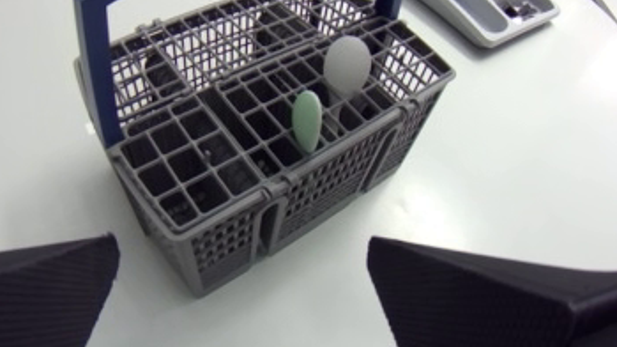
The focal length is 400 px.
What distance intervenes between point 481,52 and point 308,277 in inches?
15.14

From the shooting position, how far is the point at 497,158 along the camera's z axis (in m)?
0.389

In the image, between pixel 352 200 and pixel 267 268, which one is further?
pixel 352 200

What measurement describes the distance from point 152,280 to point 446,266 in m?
0.244

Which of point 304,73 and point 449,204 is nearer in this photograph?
point 304,73

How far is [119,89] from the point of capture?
20.7 cm

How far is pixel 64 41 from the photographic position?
1.274 feet

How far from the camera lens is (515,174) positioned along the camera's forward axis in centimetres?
38.1

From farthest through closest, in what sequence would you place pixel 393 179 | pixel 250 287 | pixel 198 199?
pixel 393 179 → pixel 250 287 → pixel 198 199

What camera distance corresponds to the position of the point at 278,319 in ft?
0.893

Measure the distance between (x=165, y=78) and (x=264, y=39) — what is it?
0.238 ft

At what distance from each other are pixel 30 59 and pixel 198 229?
364 mm

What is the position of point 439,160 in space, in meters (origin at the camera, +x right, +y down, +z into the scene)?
(0.127, -0.011, 0.374)

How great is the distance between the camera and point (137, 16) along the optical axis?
0.428m

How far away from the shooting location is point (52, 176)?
11.74 inches

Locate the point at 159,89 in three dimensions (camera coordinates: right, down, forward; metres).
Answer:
(-0.083, -0.047, 0.212)

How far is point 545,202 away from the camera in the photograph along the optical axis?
0.369 m

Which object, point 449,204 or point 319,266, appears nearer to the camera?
point 319,266

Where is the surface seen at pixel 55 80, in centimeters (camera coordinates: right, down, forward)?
(-26.6, -9.7, 35.6)

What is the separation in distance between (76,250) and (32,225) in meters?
0.252

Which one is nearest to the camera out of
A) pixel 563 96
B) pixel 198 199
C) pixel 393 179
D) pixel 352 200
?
pixel 198 199

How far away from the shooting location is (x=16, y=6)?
417 millimetres

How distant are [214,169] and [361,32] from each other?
15.2cm
